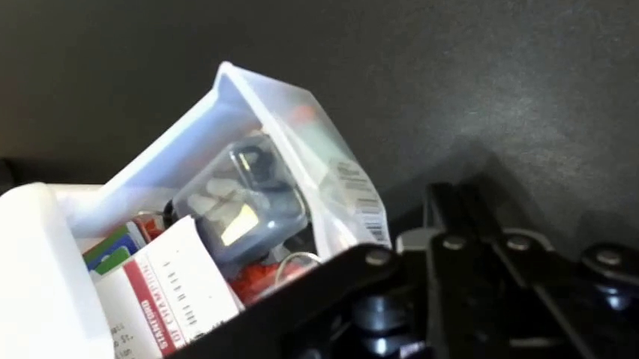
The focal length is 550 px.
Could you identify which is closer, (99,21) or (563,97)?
(563,97)

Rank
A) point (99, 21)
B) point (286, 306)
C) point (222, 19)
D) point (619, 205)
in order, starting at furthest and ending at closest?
1. point (99, 21)
2. point (222, 19)
3. point (619, 205)
4. point (286, 306)

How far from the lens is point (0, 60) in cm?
55.3

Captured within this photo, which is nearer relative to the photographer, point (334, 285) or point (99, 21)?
point (334, 285)

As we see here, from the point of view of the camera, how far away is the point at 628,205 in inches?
9.89

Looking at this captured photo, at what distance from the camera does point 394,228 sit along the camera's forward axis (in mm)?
317

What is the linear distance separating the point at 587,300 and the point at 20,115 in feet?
1.798

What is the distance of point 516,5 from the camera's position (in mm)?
283

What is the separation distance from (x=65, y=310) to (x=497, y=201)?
8.05 inches

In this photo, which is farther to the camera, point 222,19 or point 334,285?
point 222,19

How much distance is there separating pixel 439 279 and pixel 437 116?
20.7 cm

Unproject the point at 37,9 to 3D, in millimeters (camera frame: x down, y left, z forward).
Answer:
(-156, 257, 522)

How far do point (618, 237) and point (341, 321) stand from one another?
194mm

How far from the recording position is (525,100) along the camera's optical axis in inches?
10.99

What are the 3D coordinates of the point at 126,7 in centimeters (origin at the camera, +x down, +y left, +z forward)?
(-14.0, 15.5, 45.6)

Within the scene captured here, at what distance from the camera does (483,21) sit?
11.53 inches

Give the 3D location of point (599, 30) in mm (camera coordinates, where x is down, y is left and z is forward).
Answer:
(-73, -137, 261)

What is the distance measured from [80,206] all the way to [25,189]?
20 millimetres

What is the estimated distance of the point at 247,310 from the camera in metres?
0.106

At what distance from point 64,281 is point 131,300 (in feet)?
0.082

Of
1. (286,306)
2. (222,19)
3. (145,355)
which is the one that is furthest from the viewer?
(222,19)

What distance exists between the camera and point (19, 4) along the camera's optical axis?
0.538 metres

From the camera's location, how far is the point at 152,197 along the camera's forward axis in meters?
0.242
